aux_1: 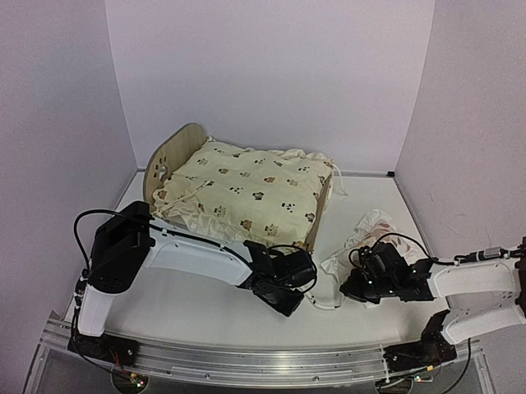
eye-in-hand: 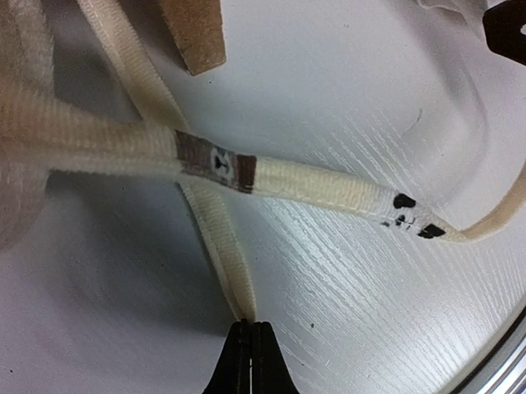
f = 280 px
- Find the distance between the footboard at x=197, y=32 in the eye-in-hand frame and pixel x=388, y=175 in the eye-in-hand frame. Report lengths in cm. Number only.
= 8.2
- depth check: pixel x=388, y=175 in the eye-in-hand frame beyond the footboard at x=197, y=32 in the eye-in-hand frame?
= yes
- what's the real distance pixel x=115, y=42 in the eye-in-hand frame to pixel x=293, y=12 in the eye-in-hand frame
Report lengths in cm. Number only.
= 6.9
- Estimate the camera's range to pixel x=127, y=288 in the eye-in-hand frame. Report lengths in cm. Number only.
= 9.4
